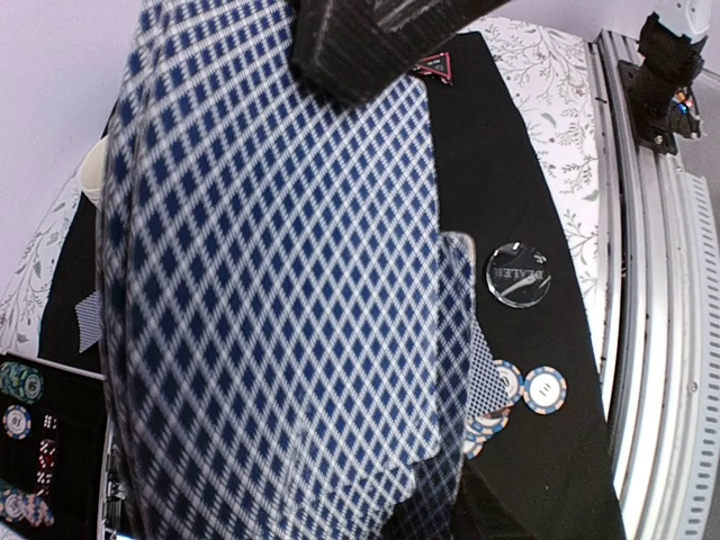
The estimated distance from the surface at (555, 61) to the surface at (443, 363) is 580 mm.
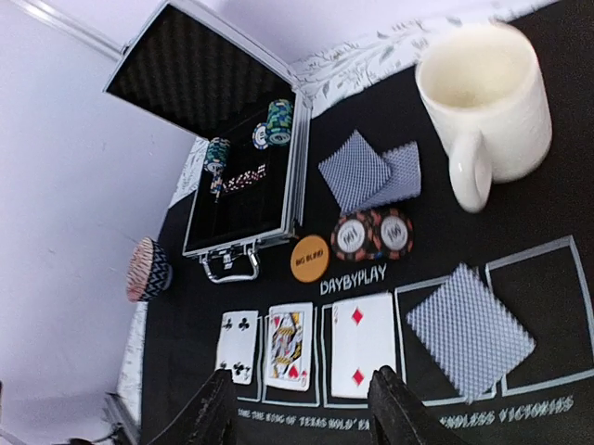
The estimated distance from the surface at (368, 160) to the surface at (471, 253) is 140 mm.
